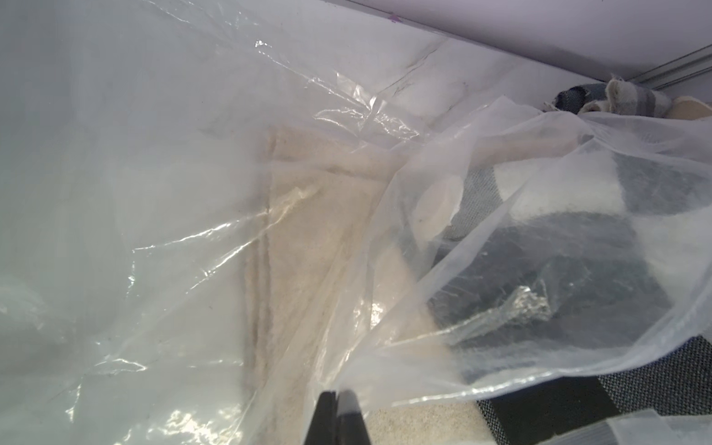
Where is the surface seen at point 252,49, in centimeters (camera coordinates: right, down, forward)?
(-8.2, -12.6, 24.0)

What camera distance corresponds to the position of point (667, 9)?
386 millimetres

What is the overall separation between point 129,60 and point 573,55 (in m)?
0.539

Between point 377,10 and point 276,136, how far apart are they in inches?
6.98

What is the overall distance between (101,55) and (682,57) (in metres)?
0.757

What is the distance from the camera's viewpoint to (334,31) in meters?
0.277

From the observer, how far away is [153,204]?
0.199 m

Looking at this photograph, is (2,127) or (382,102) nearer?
(2,127)

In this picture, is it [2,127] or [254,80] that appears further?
[254,80]

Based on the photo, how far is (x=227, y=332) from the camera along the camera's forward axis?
21.5cm

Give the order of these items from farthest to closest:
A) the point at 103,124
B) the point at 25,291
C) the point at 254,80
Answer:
1. the point at 254,80
2. the point at 103,124
3. the point at 25,291

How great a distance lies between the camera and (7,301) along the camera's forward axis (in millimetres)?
161

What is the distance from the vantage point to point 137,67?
0.202 m

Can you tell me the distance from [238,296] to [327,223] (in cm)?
8.8

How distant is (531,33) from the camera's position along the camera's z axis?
15.56 inches

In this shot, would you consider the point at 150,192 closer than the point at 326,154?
Yes

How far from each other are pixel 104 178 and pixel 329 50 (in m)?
0.197

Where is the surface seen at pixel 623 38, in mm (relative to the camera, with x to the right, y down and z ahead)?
(354, -228, 432)

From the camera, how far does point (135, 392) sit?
185mm

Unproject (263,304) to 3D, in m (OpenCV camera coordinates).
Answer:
(-0.071, 0.058, 0.227)

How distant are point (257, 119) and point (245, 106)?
0.013 m

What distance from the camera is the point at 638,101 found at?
14.49 inches

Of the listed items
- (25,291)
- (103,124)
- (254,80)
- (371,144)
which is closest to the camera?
(25,291)
